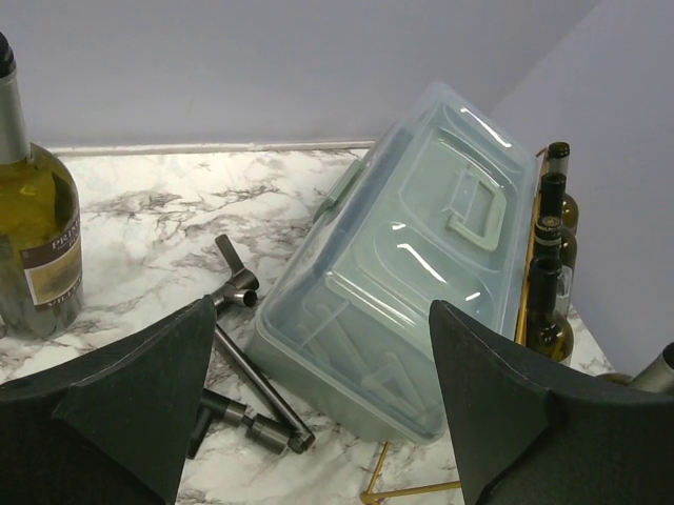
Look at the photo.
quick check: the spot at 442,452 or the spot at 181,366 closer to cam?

The spot at 181,366

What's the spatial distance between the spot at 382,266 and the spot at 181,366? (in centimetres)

~22.7 centimetres

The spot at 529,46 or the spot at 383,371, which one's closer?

The spot at 383,371

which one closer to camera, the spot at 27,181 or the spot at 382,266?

The spot at 27,181

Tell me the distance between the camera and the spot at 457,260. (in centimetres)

~38.2 centimetres

